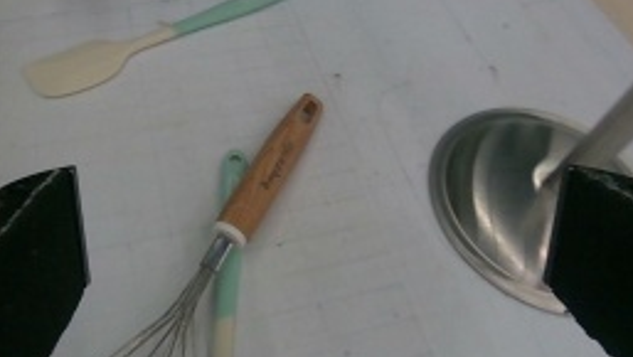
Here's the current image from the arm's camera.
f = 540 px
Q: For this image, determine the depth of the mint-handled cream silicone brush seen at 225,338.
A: Estimated at 26.9 cm.
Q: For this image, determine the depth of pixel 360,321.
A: Estimated at 28.9 cm.
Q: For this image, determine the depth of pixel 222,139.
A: Estimated at 34.1 cm.
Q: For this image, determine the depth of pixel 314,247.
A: Estimated at 30.9 cm.
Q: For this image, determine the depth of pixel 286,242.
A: Estimated at 30.8 cm.
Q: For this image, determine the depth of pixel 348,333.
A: Estimated at 28.4 cm.
